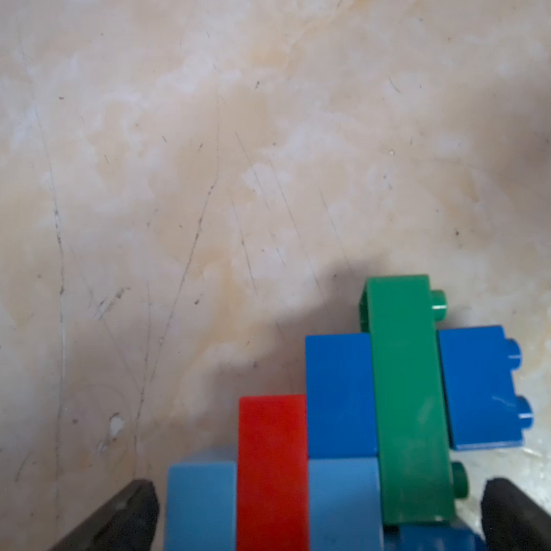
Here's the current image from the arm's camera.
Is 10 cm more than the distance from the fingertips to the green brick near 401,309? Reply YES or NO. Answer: YES
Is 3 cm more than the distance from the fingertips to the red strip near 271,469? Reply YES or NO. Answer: YES
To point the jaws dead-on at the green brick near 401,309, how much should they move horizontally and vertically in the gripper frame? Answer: right: 2.6 cm and up: 4.0 cm
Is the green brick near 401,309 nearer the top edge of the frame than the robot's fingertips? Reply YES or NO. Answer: YES
